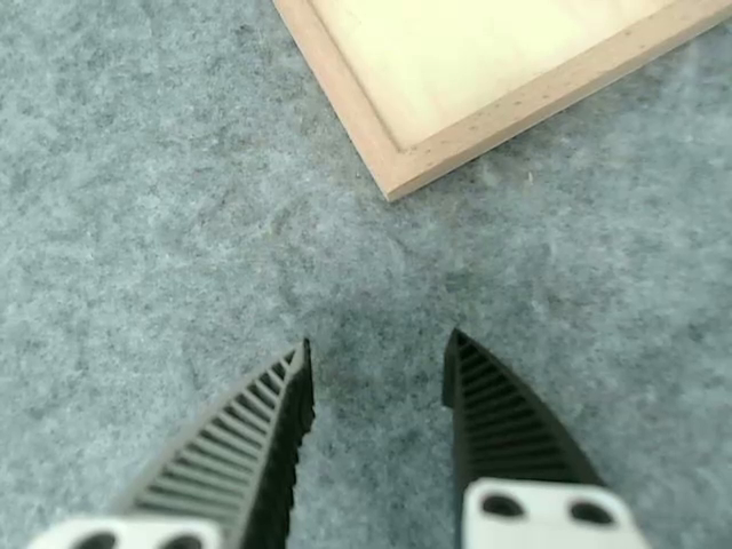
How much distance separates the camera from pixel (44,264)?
That's 0.159 metres.

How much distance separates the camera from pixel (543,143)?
That's 0.138 metres.

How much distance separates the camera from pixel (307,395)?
That's 0.115 metres.

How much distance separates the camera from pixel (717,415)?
That's 0.116 metres.

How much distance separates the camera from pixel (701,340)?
That's 0.121 metres.

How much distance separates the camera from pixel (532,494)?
That's 0.074 metres.

